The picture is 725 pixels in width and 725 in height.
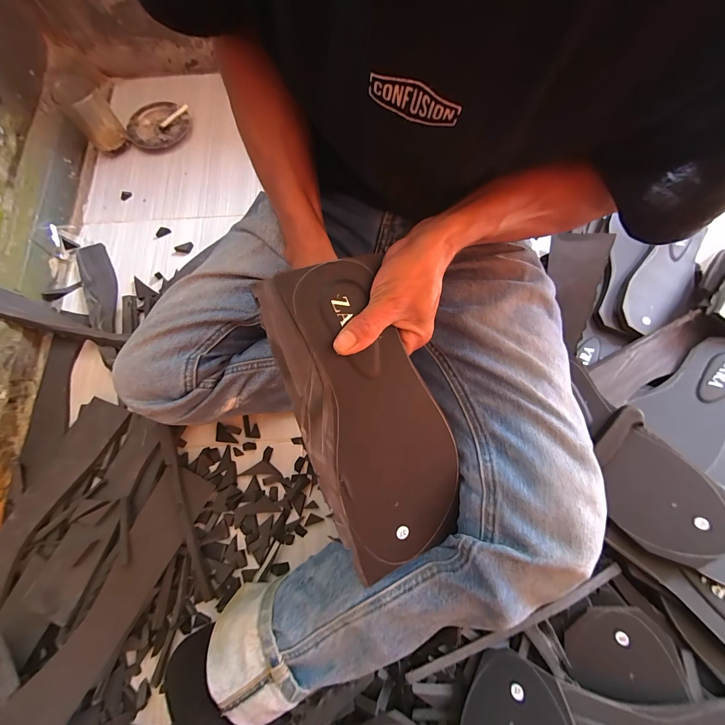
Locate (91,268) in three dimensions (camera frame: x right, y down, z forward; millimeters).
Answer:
(-439, -153, 514)

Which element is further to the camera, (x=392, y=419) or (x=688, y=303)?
(x=688, y=303)

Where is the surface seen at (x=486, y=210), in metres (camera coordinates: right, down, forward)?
(0.102, -0.125, 0.261)

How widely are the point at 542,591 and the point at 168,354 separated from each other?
0.394 metres

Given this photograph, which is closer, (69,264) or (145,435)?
(145,435)

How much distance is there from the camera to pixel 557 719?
284 millimetres

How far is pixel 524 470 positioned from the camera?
0.241 meters

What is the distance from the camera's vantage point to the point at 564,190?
0.274 meters

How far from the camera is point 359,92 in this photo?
0.283 m

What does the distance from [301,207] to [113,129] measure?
22.99 inches

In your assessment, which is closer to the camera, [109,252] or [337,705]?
[337,705]

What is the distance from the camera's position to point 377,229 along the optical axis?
1.147 ft

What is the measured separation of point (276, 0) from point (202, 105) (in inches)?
20.67

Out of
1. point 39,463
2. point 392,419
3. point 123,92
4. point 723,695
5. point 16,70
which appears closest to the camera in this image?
point 392,419

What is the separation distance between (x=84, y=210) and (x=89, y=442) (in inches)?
16.69

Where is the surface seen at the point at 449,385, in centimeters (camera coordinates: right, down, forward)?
(8.5, 2.2, 31.1)

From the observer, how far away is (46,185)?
53.1 cm

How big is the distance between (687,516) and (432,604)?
0.967 ft

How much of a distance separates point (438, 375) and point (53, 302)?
605 millimetres

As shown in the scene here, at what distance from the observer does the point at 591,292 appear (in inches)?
17.63

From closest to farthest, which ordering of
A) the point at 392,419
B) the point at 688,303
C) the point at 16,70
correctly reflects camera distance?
the point at 392,419 < the point at 688,303 < the point at 16,70

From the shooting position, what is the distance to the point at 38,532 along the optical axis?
0.395 meters

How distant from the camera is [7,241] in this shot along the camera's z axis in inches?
19.43
